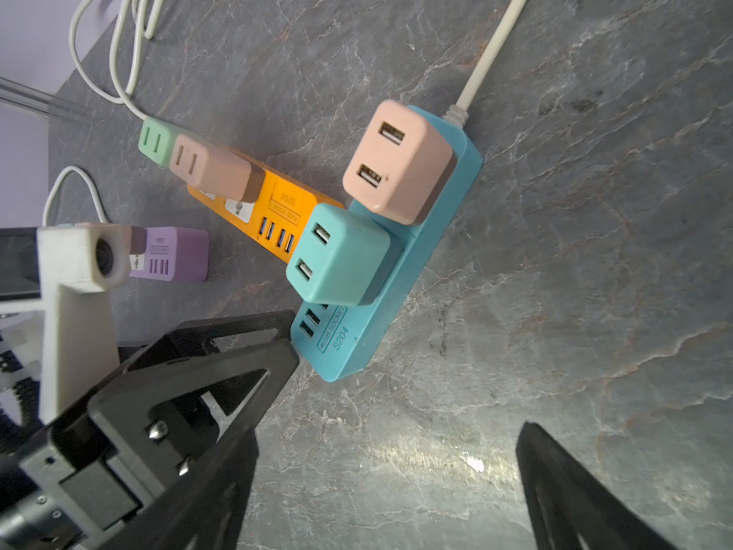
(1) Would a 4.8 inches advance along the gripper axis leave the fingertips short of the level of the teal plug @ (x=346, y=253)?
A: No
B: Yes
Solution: A
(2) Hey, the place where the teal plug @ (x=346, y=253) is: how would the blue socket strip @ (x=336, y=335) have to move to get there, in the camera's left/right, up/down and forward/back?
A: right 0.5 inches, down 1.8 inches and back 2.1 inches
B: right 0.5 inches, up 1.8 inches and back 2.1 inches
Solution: B
